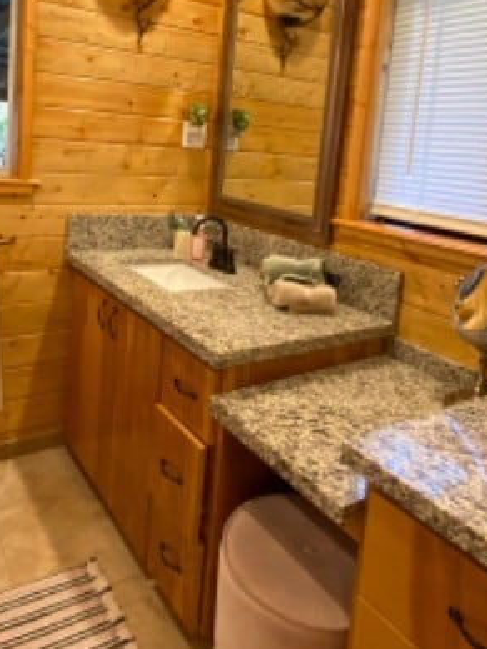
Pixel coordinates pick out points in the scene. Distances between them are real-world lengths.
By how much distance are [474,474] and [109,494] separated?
1.45 metres

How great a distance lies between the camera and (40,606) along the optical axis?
1940mm

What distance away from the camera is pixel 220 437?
1.59 meters

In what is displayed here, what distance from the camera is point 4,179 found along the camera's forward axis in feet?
7.10

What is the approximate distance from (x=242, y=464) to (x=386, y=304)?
662 millimetres

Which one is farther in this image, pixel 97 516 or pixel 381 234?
pixel 97 516

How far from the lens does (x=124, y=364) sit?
6.55 ft

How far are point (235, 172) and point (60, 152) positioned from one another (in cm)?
76

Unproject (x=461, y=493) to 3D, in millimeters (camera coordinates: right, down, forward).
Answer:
(344, 252, 1054)

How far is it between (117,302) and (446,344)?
1039 millimetres

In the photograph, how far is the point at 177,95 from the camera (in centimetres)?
244

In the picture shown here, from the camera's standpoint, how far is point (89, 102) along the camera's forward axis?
2.24 m

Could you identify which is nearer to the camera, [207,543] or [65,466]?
[207,543]

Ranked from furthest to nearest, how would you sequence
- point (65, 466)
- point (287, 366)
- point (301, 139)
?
1. point (65, 466)
2. point (301, 139)
3. point (287, 366)

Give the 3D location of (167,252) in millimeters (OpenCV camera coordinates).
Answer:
(-336, -327, 2531)

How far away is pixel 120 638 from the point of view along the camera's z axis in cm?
187

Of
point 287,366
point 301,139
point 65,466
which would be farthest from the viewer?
point 65,466

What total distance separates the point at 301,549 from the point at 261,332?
0.52m

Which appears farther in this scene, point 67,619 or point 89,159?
point 89,159

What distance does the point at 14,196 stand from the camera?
2.20 meters

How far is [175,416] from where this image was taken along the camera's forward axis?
1.73m

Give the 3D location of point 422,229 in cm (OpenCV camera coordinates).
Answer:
(56, -31, 186)

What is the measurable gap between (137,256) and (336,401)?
1178 millimetres
